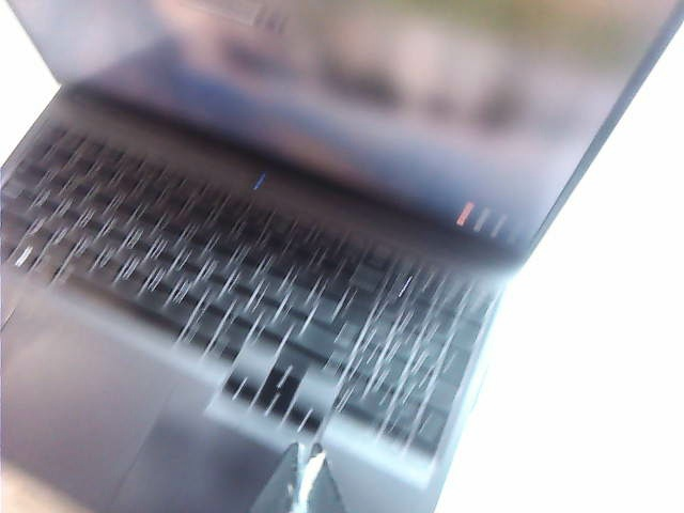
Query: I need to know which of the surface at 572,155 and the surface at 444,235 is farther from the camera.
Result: surface at 444,235
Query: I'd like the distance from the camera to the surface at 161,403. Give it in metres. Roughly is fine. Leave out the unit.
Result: 0.28
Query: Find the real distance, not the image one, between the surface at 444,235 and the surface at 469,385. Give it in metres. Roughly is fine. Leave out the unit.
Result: 0.09
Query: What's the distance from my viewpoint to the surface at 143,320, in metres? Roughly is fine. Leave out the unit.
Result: 0.30
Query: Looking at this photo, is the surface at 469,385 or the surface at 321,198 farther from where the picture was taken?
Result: surface at 321,198
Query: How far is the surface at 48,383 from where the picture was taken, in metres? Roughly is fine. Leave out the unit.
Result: 0.29
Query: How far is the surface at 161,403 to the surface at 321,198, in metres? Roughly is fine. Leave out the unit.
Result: 0.16
